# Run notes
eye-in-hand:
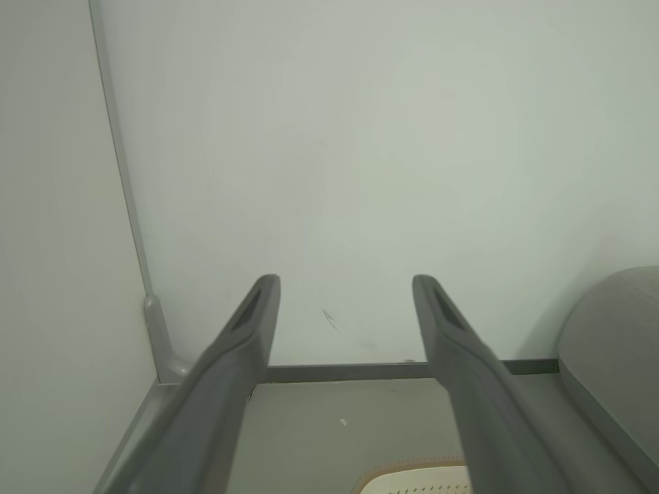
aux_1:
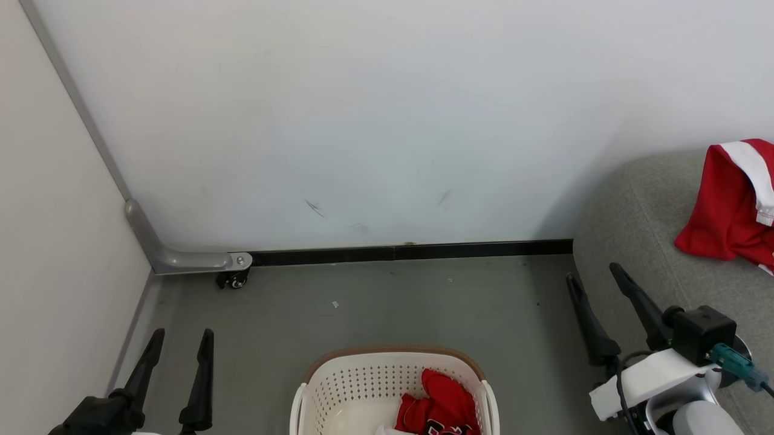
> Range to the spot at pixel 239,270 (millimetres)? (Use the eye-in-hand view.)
Approximately 648 mm
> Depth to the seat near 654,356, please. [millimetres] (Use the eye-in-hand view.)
Approximately 489 mm
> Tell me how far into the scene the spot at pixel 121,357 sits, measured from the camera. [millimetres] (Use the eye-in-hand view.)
Approximately 554 mm
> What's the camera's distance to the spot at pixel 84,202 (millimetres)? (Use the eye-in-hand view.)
Approximately 463 mm
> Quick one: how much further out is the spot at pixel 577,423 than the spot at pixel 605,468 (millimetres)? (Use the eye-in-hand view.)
Approximately 87 mm
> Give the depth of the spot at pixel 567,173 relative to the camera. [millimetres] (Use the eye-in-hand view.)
Approximately 582 mm
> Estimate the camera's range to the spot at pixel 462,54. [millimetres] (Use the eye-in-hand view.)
Approximately 499 mm
